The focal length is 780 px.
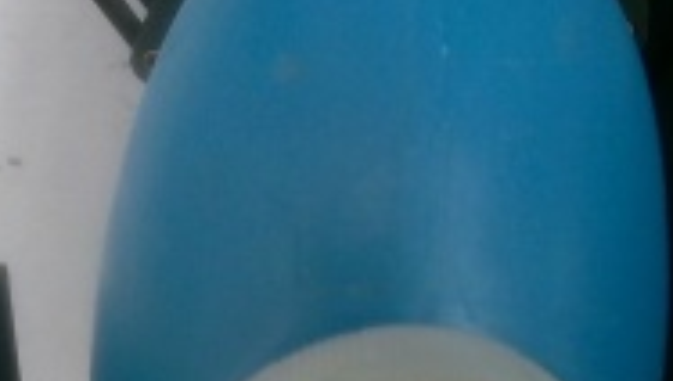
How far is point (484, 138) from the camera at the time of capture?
0.081 metres

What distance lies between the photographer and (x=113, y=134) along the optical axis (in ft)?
0.903

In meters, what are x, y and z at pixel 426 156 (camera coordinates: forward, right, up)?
(0.078, 0.009, 0.003)

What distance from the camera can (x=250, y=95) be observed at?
82 mm

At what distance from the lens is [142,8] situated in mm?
159

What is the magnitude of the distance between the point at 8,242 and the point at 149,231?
0.708 feet

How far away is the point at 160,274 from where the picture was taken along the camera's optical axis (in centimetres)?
8.2

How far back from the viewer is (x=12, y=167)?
0.272m

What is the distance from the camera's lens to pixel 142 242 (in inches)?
3.32

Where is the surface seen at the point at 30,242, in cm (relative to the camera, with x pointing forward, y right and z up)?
(27.6, -11.3, -1.9)

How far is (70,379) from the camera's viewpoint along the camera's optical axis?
285mm

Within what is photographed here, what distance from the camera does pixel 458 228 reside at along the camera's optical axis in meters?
0.075

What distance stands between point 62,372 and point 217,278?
233 millimetres

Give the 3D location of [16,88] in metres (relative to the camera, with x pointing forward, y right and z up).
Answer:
(0.269, -0.113, 0.036)
